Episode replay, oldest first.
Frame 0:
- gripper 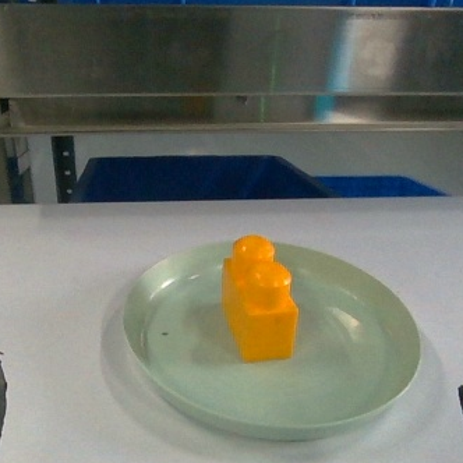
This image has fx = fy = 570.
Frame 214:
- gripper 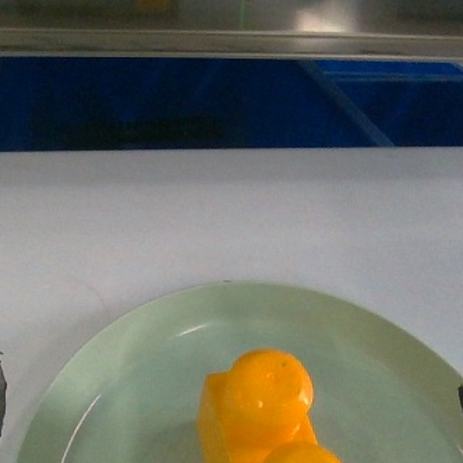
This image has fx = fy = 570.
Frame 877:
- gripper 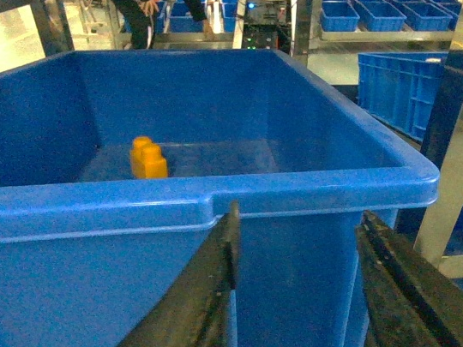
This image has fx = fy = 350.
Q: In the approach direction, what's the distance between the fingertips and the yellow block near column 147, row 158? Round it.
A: 0.33 m or so.
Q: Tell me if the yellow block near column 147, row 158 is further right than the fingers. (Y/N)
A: N
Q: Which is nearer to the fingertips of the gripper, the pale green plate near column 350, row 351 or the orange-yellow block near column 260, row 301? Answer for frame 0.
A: Go with the orange-yellow block.
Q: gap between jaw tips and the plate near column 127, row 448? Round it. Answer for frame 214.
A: Around 0.12 m to the plate near column 127, row 448.
